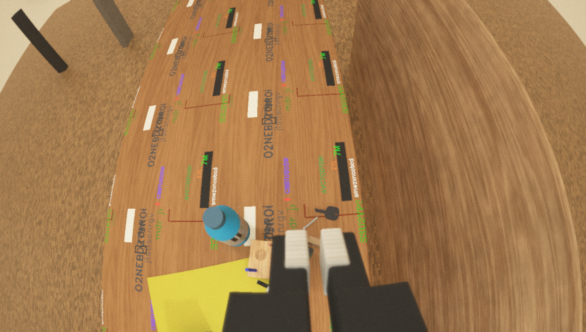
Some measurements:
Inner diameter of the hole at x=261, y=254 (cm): 2.0
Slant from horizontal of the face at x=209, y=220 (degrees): 0
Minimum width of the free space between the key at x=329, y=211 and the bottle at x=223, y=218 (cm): 11.7
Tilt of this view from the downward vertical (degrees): 24
